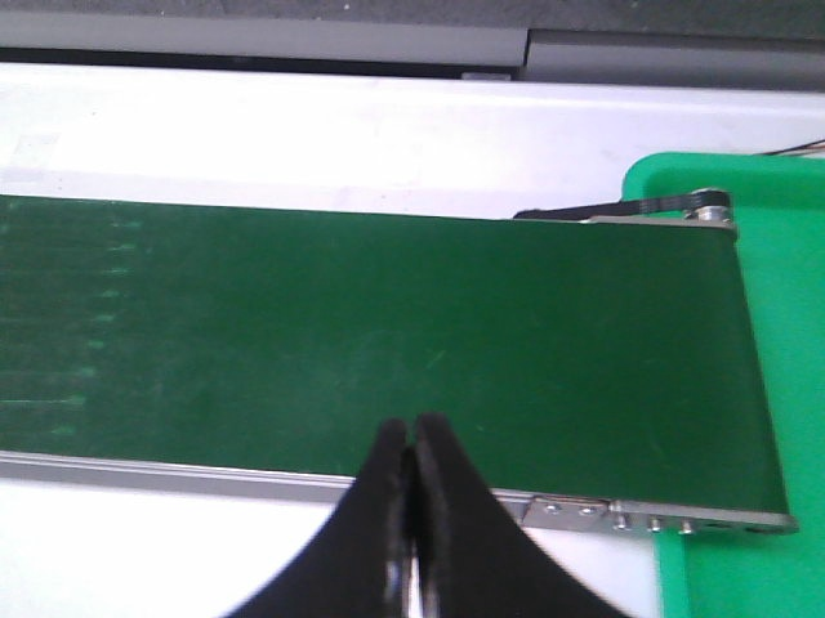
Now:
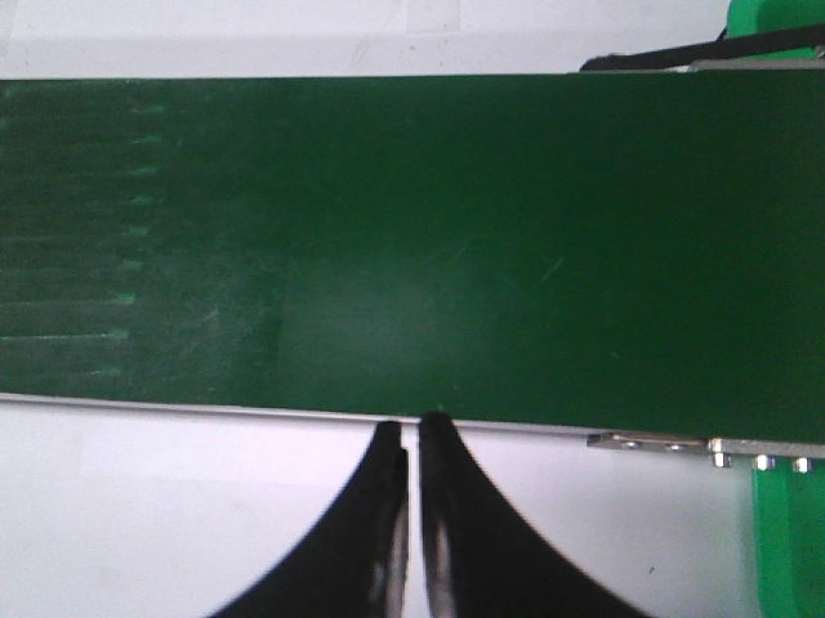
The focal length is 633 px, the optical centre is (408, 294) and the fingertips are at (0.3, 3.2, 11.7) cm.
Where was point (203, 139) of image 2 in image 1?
[168, 249]
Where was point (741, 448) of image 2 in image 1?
[635, 509]
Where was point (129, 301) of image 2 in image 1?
[89, 374]
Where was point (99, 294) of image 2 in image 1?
[64, 367]
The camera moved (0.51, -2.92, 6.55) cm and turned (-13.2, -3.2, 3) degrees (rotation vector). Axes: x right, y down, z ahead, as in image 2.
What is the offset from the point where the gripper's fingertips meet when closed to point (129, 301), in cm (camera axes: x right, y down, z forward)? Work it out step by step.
Same point in image 1: (89, 374)
Lens distortion: small
With the camera's turn undone = (89, 374) rotated by (13.2, 3.2, -3) degrees = (134, 243)
Shift in y = 243 - 301 = -58 px
Pixels from centre = 243 - 294 = -51 px
Depth = (focal length × move down - pixels from centre × move ahead) / shift = (633 × (-2.92) - (-51) × 6.55) / (-58) = (-1848.36 - (-334.05)) / (-58) = -1514.31 / (-58) = 26.1 cm
Right of the camera = (x - centre x) × depth / focal length = (129 - 408) × 26.1 / 633 = -11.5 cm
Down from the camera = (y - centre y) × depth / focal length = (301 - 294) × 26.1 / 633 = 0.3 cm
From the fingertips = (right, down, depth) - fingertips = (-11.5, 0.3, 26.1) - (0.3, 3.2, 11.7) = (-11.8, -2.9, 14.4) cm
Would the fingertips close on that exact spot? no
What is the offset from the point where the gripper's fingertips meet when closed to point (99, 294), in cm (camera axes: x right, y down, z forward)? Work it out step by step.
Same point in image 1: (64, 367)
Lens distortion: small
With the camera's turn undone = (64, 367) rotated by (13.2, 3.2, -3) degrees = (110, 237)
Shift in y = 237 - 294 = -57 px
Pixels from centre = 237 - 294 = -57 px
Depth = (focal length × move down - pixels from centre × move ahead) / shift = (633 × (-2.92) - (-57) × 6.55) / (-57) = (-1848.36 - (-373.35)) / (-57) = -1475.01 / (-57) = 25.9 cm
Right of the camera = (x - centre x) × depth / focal length = (99 - 408) × 25.9 / 633 = -12.6 cm
Down from the camera = (y - centre y) × depth / focal length = (294 - 294) × 25.9 / 633 = 0.0 cm
From the fingertips = (right, down, depth) - fingertips = (-12.6, 0.0, 25.9) - (0.3, 3.2, 11.7) = (-12.9, -3.2, 14.2) cm
Would the fingertips close on that exact spot? no
